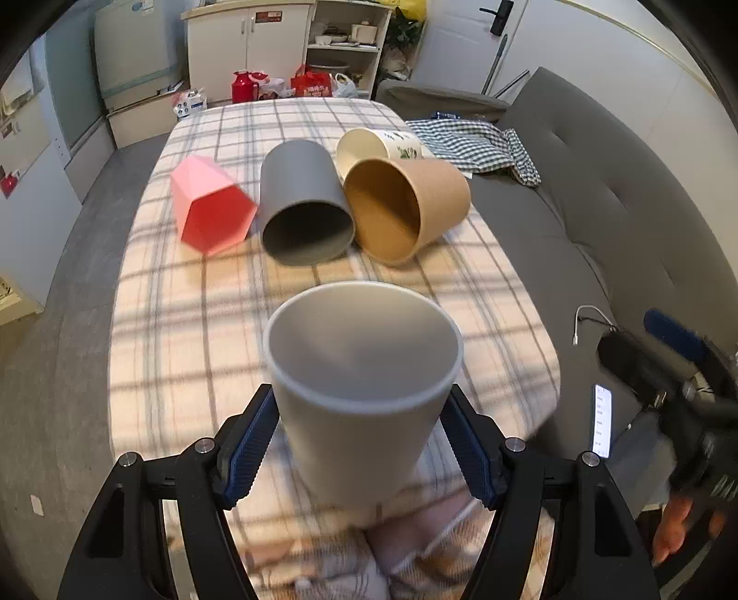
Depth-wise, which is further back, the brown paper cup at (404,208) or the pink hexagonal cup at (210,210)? the brown paper cup
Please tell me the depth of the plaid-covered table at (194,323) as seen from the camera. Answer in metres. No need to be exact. 0.19 metres
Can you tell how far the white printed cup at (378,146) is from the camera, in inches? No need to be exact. 9 inches
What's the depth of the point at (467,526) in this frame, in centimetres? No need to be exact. 15 centimetres
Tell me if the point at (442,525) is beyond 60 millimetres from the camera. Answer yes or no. yes
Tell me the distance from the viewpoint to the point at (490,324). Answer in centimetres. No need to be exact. 23 centimetres
